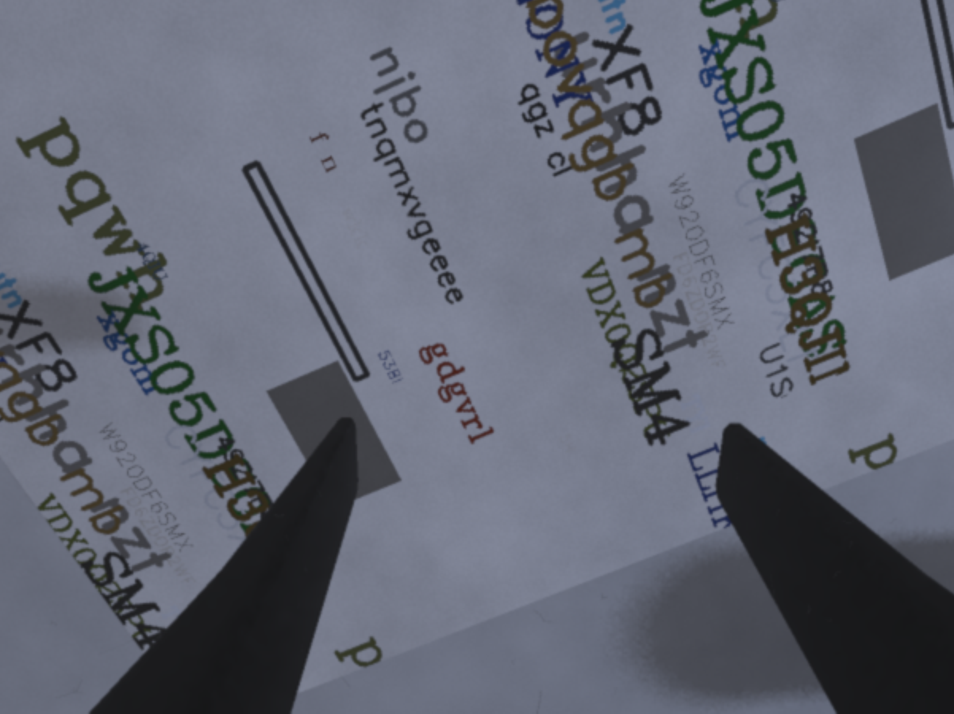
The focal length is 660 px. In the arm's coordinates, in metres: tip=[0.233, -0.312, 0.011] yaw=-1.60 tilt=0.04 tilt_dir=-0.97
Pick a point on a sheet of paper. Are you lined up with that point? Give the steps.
Sheet of paper: at (470, 254)
Where the gripper would land: (505, 323)
Gap right in the picture ~ -0.010 m
Gap up in the picture ~ 0.019 m
Picture right, in the arm's axes = (cos(yaw), sin(yaw)) = (cos(-1.60), sin(-1.60)) = (-0.029, -1.000)
Picture up, in the arm's axes = (-sin(yaw), cos(yaw)) = (1.000, -0.029)
Move = gap right * picture right + gap up * picture up = -0.010 * (-0.029, -1.000) + 0.019 * (1.000, -0.029) = (0.019, 0.009) m
New position = tip + move = (0.233, -0.312) + (0.019, 0.009) = (0.252, -0.303) m
Distance to move = sqrt(0.019**2 + 0.009**2) = 0.021 m
Lined up (within 0.02 m)? 0.021 >= 0.02, so no
